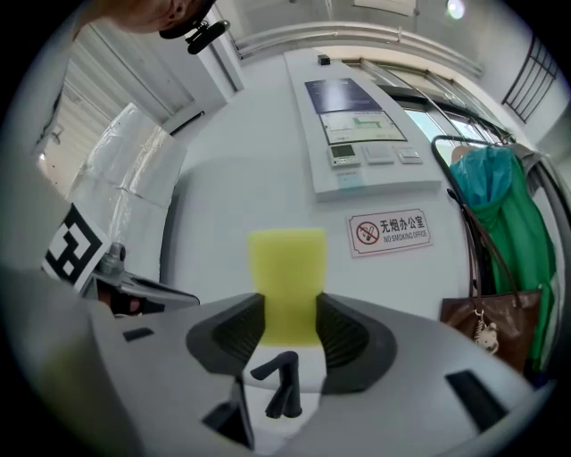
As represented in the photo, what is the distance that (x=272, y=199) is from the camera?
42.6 centimetres

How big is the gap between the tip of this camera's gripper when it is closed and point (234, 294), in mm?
328

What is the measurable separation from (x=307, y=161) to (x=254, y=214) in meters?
0.260

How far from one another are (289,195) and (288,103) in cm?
62.3

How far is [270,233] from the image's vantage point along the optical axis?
10.8 cm

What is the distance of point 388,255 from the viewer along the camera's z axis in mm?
303

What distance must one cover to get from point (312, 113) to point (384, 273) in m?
0.642

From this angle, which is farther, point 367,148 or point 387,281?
point 367,148

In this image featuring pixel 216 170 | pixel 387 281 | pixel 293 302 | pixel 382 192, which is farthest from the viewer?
pixel 216 170

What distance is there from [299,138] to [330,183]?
28.0 cm

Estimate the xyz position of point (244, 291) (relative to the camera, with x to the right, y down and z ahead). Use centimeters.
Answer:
(-12.9, 18.2, 35.3)

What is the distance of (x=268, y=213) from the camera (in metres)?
0.413

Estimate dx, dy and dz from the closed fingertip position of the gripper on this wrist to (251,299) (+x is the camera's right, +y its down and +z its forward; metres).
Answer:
(-0.023, 0.002, -0.013)

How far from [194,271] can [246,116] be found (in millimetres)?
847

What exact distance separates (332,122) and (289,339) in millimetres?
616

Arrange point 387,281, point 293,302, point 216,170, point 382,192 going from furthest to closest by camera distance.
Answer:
point 216,170, point 382,192, point 387,281, point 293,302

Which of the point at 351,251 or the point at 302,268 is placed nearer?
the point at 302,268

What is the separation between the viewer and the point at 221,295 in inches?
14.25

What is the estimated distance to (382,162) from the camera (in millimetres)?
329

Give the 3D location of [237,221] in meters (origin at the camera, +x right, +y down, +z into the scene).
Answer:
(-0.173, -0.020, 0.428)

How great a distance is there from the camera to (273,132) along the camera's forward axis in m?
0.529

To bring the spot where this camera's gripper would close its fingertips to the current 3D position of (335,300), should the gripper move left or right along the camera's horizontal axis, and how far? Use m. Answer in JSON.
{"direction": "right", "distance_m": 0.041}

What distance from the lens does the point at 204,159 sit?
23.36 inches

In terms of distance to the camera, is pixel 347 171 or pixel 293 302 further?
pixel 347 171

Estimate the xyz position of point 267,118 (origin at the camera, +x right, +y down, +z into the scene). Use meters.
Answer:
(-0.119, -0.569, 0.581)

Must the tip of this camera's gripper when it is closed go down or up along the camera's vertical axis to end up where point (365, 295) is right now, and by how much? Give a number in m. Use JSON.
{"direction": "down", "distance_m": 0.116}

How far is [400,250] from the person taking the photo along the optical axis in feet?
0.977
